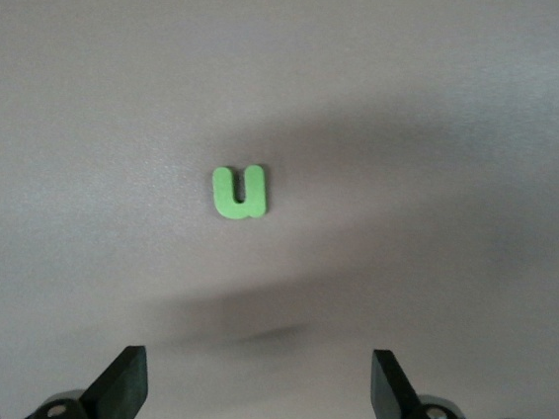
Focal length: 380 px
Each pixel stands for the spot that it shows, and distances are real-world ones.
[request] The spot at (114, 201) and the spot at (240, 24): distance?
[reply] That's roughly 10.2 cm.
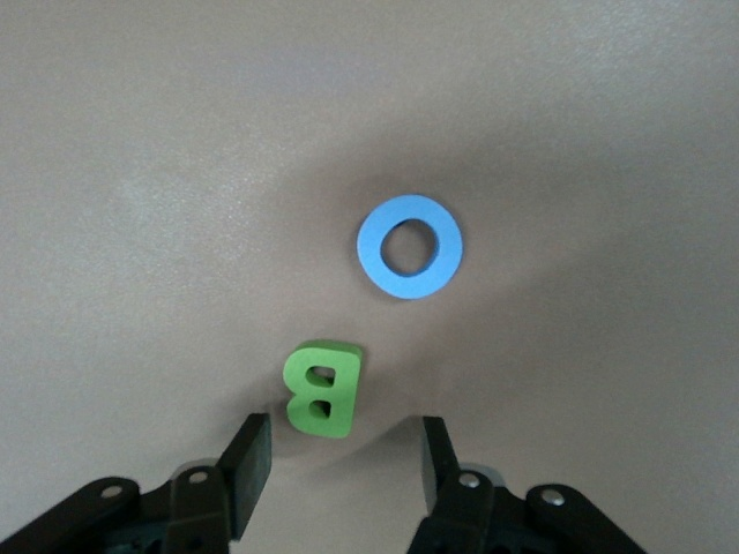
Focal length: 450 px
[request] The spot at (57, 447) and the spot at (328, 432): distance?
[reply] That's roughly 10.0 cm.
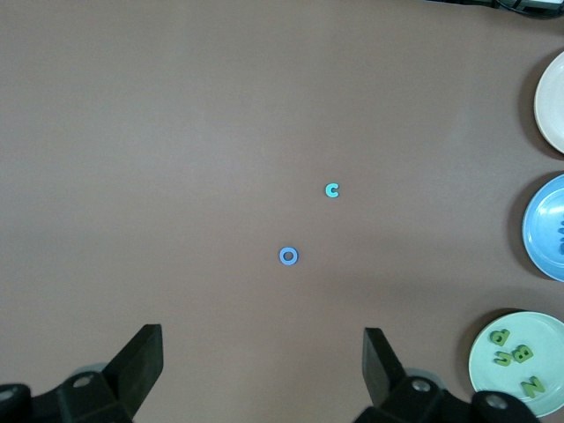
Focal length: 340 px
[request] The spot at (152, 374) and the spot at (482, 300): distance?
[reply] That's roughly 64.6 cm.
